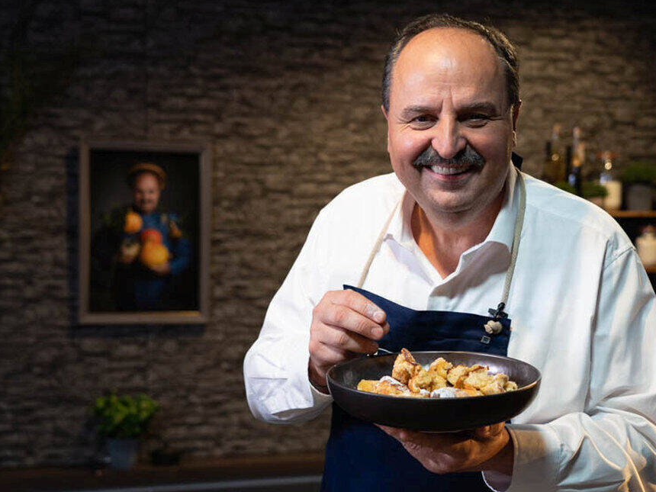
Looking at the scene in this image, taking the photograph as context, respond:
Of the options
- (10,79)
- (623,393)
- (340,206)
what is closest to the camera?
(623,393)

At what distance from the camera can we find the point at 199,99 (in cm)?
406

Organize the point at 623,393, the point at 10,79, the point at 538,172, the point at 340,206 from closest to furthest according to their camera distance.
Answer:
1. the point at 623,393
2. the point at 340,206
3. the point at 10,79
4. the point at 538,172

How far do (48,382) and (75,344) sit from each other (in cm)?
24

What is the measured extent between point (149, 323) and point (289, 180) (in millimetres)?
1086

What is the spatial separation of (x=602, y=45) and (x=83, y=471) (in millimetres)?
3871

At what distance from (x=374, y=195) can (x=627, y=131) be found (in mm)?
3643

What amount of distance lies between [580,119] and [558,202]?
347cm

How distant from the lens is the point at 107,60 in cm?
394

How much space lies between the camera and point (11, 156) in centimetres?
382

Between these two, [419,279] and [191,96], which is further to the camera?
[191,96]

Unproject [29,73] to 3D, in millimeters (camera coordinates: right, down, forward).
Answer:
(-1520, -878, 3818)

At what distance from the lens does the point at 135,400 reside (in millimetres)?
3963

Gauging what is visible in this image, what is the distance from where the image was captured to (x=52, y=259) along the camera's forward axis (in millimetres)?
3890

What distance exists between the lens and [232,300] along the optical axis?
4104 mm

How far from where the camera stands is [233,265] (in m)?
4.11

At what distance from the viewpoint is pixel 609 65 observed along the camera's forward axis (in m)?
4.61

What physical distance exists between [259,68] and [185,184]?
76cm

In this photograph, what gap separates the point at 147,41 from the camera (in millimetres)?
3993

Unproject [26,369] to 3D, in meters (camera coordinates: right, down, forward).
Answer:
(-1.56, 0.64, 3.86)

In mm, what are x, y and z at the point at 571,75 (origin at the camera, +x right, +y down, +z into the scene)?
(1491, -1045, 4560)

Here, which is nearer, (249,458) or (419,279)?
(419,279)

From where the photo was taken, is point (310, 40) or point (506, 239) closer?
point (506, 239)
